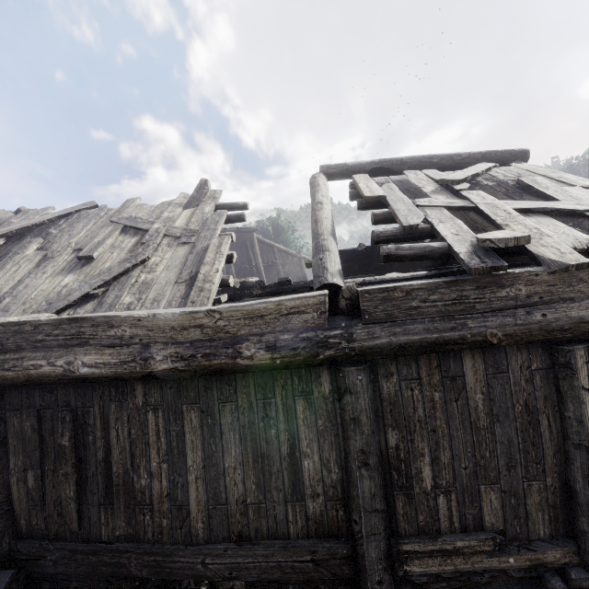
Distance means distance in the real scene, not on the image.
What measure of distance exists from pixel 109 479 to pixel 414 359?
4.11 m

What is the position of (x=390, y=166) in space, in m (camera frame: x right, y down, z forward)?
(2.50, -3.34, 7.66)

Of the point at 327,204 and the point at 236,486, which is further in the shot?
the point at 327,204

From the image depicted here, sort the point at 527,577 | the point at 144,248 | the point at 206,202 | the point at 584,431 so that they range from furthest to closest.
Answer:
1. the point at 206,202
2. the point at 144,248
3. the point at 527,577
4. the point at 584,431

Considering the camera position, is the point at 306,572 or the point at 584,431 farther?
the point at 306,572

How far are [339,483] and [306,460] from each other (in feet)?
1.51

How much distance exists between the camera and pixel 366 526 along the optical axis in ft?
10.8

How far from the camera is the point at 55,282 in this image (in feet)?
18.6

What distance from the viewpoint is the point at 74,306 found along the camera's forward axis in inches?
200

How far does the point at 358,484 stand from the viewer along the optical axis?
332 cm

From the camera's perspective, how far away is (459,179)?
18.1 feet

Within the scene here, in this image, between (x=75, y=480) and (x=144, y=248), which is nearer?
(x=75, y=480)

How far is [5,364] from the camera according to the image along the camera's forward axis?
3.71m

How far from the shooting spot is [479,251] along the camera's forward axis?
346 cm

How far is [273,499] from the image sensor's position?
3562 millimetres

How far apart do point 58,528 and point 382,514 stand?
4109mm

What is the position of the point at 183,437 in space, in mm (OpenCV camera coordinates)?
(-1389, 1792, 3688)

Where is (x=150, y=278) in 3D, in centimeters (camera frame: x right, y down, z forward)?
(-263, -29, 538)

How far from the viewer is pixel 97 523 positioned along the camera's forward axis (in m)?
3.77

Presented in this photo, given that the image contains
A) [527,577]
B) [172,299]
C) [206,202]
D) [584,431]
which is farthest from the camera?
[206,202]

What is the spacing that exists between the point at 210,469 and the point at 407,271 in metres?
8.13

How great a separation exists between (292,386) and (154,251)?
4307 mm

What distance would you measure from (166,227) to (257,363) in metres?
4.53
